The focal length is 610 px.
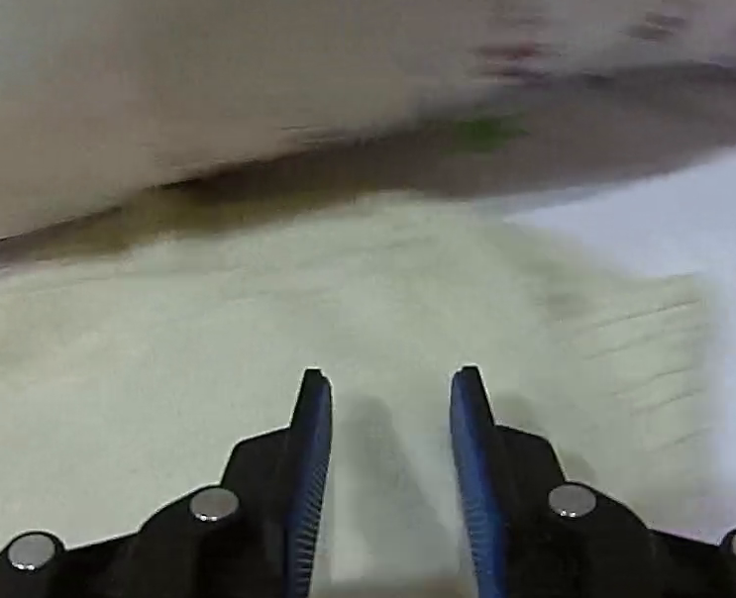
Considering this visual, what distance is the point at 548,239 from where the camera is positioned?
0.171 meters

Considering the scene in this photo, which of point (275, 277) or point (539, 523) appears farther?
point (275, 277)

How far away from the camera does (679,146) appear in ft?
0.584

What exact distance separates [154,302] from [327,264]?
5.8 centimetres

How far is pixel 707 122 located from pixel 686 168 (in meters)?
0.024

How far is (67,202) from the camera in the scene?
7.03 inches

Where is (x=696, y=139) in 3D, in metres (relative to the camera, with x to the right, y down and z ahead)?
(0.110, -0.052, 0.178)

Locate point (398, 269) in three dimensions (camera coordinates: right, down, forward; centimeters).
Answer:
(0.8, -0.8, 16.9)

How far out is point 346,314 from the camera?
0.166m

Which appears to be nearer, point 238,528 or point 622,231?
point 238,528

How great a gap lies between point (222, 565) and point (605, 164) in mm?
163

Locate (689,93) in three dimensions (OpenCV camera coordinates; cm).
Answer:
(11.5, -7.1, 18.6)

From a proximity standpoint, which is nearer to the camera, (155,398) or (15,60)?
(15,60)

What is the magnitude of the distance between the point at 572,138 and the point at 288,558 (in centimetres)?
16.3

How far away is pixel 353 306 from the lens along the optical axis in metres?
0.166

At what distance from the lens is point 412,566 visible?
12.9 cm

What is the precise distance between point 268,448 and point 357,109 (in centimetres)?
9.5

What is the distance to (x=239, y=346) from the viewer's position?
168 millimetres

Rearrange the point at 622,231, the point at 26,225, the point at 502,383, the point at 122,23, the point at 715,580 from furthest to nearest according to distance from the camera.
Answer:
the point at 26,225 > the point at 622,231 > the point at 502,383 > the point at 122,23 > the point at 715,580

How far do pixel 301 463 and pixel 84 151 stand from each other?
0.114 meters

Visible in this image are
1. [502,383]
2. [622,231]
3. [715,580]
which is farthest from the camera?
[622,231]

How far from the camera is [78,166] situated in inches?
6.39

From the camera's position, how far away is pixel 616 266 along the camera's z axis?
0.162 meters
